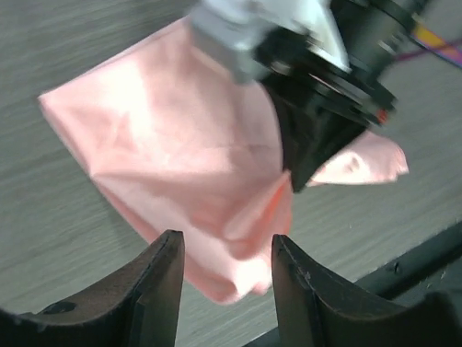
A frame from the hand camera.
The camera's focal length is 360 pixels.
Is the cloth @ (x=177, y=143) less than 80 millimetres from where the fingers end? Nope.
